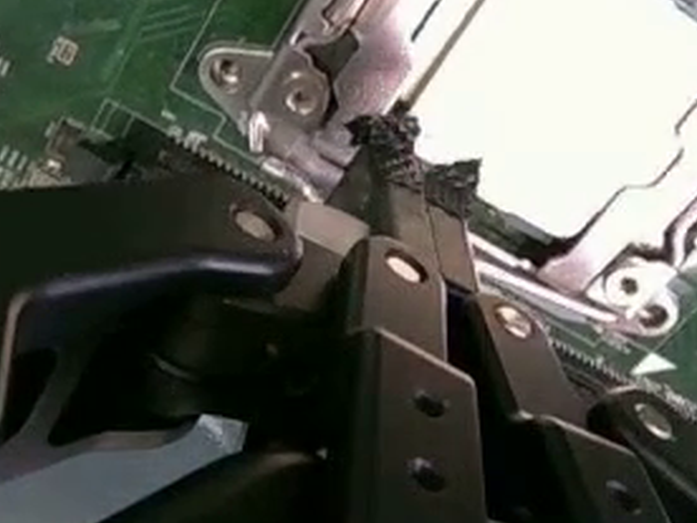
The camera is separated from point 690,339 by 19.9cm.
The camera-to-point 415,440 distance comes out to 8.6cm.
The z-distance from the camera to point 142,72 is 17.1cm.
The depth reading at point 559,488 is 9.2cm.
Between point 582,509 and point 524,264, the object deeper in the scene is point 524,264.
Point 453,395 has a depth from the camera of 9.6cm.
